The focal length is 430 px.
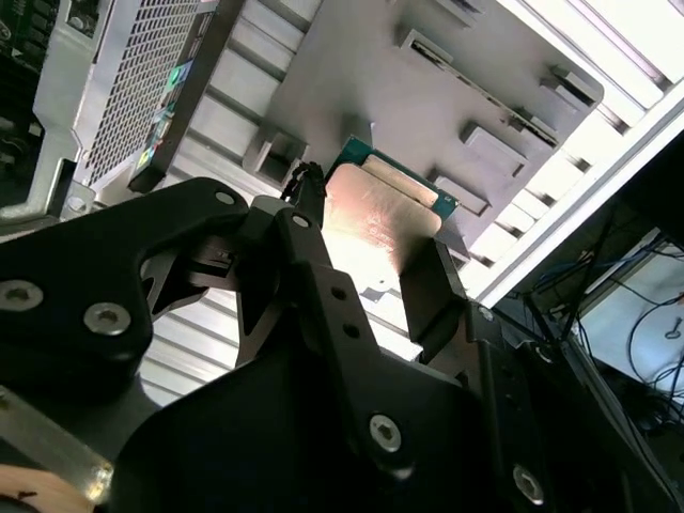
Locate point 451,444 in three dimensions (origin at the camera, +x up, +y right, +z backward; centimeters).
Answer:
(-3.4, 2.0, -7.6)

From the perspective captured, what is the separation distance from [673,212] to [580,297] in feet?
1.01

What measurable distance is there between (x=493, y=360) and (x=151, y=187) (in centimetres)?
30.8

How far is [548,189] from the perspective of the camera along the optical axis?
0.37 meters

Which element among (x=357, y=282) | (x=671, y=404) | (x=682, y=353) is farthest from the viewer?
(x=671, y=404)

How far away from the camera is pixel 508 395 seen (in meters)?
0.09

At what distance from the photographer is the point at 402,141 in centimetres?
34.6

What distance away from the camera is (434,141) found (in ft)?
1.13

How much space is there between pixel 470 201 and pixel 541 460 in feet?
1.00

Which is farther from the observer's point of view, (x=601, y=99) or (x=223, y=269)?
(x=601, y=99)

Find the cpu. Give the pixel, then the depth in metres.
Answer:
(378, 210), 0.148 metres

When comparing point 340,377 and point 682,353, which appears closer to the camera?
point 340,377

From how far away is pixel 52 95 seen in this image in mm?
170

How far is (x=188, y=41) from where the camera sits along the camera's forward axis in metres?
0.27

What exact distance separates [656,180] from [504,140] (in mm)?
1046

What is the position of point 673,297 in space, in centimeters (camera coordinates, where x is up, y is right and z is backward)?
(-13.8, 103.5, -130.0)

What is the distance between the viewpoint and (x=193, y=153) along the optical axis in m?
0.36

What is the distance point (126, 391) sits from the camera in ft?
0.22
